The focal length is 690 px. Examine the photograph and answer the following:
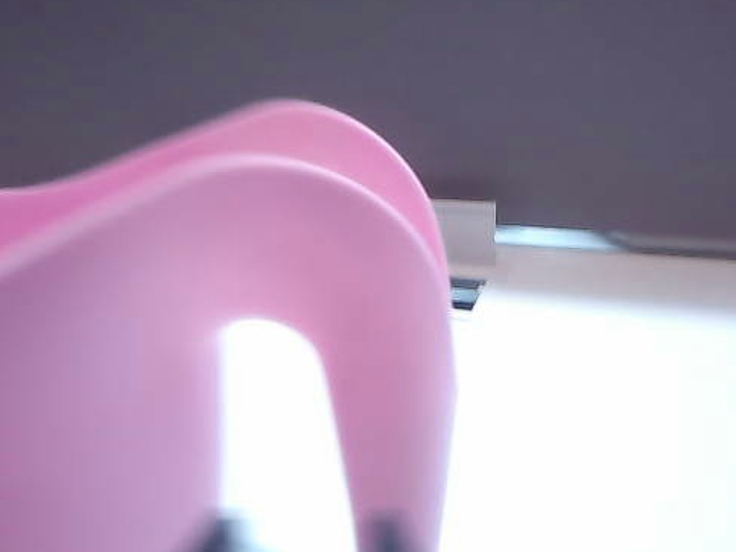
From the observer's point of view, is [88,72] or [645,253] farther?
[88,72]

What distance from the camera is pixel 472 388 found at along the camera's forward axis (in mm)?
438

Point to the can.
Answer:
(377,332)

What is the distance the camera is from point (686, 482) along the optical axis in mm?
350

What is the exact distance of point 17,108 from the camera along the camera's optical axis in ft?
2.492

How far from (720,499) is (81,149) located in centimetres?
68.4

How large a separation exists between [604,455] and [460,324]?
6.62 inches

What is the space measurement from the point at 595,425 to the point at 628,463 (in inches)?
1.35

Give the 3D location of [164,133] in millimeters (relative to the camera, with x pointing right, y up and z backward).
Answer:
(-208, 146, -708)

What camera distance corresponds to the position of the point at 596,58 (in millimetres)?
544

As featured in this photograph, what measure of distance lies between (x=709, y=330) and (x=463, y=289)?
18.5 cm

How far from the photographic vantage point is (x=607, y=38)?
1.756 ft

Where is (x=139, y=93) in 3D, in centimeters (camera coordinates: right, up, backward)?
(-23.0, 18.3, -69.5)

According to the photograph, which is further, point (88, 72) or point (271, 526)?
point (88, 72)

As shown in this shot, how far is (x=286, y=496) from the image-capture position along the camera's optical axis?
0.357 metres

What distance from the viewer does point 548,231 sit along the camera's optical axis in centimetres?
64.0

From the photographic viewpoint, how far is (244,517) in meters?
0.346

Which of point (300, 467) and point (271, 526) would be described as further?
point (300, 467)
